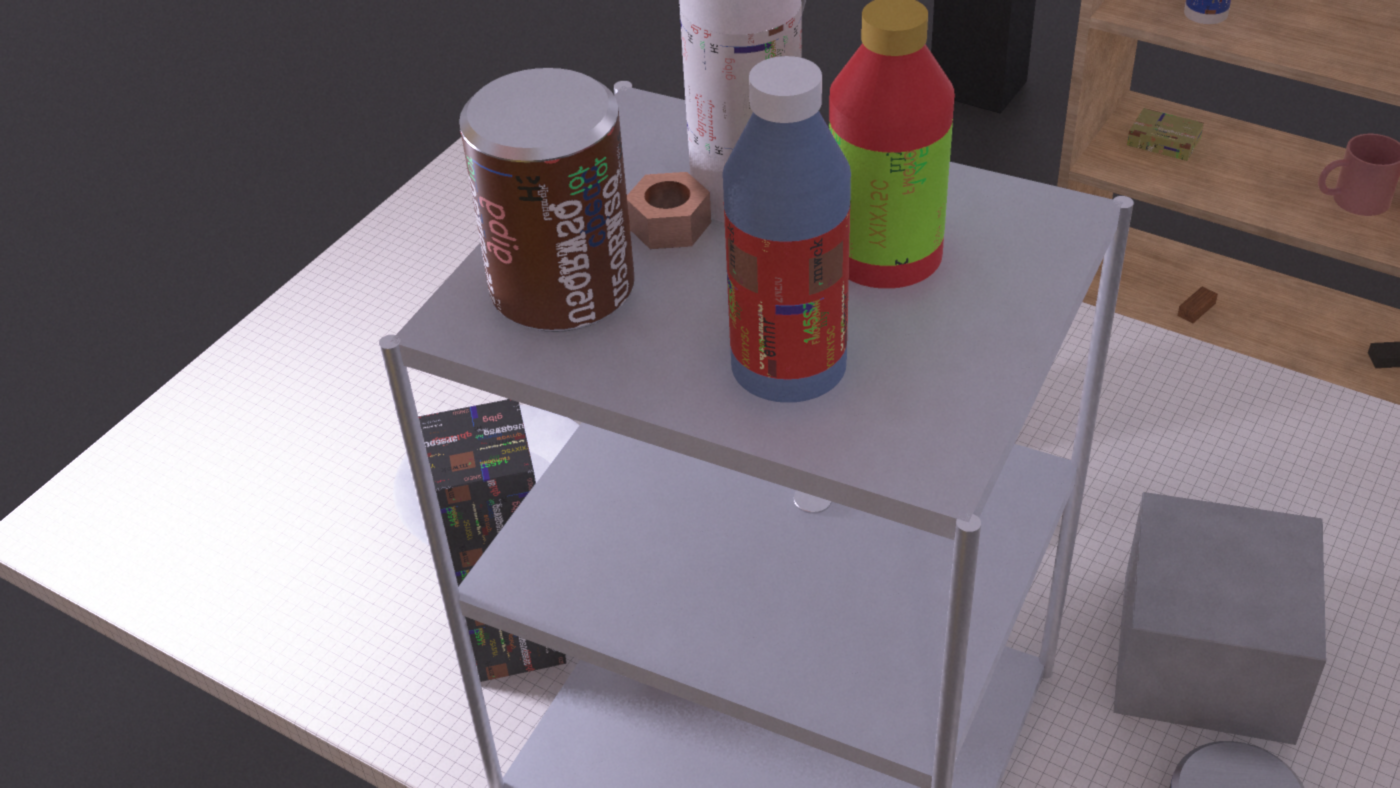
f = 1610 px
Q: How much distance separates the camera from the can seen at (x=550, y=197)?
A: 73.7 cm
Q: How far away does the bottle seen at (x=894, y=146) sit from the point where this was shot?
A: 75.1 cm
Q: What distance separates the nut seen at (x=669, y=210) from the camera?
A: 83.2 cm
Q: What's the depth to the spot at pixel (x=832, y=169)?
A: 68.0 cm
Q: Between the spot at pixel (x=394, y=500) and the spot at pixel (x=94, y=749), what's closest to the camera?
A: the spot at pixel (x=394, y=500)
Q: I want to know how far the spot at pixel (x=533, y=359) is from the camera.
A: 78.4 cm
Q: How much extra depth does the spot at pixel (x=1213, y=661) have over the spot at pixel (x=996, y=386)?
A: 29.1 cm
